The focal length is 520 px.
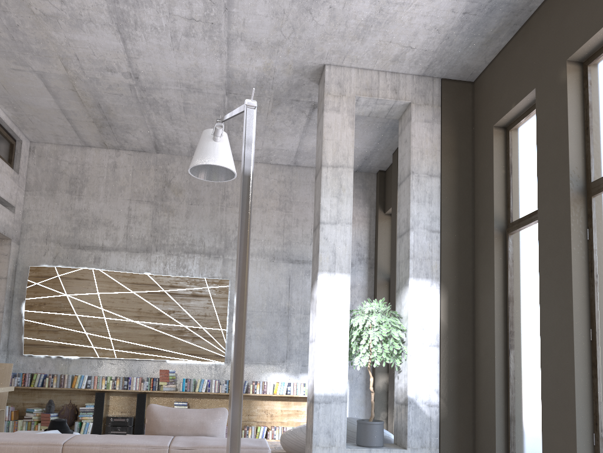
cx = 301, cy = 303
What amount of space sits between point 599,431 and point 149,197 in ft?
26.0

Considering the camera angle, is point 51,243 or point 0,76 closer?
point 0,76

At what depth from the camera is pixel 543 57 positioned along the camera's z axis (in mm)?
5269

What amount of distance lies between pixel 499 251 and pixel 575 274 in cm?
146

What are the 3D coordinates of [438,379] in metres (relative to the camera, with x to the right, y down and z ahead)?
(1.67, 0.92, 6.30)

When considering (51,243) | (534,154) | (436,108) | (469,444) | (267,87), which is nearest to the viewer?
(534,154)

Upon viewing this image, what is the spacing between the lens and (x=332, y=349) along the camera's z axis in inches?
243

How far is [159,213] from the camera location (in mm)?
9460

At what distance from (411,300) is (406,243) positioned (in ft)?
2.47

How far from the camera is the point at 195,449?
3180 millimetres

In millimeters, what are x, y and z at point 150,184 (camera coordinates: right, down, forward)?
(-2777, -2194, 9495)

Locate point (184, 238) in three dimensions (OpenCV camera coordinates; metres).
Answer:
(-2.15, -1.22, 9.47)

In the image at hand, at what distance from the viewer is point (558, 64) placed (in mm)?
5015

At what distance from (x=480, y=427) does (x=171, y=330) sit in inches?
216

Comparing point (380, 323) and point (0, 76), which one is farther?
point (0, 76)

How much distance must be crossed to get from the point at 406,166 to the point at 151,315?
5105mm

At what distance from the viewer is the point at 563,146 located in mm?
4862

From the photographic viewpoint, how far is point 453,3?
5.42 metres

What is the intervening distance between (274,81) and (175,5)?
1757 millimetres

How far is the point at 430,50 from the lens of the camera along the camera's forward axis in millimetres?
6218

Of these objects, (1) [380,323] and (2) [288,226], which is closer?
(1) [380,323]

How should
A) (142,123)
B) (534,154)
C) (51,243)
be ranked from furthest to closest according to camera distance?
(51,243)
(142,123)
(534,154)

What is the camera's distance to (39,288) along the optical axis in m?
8.76
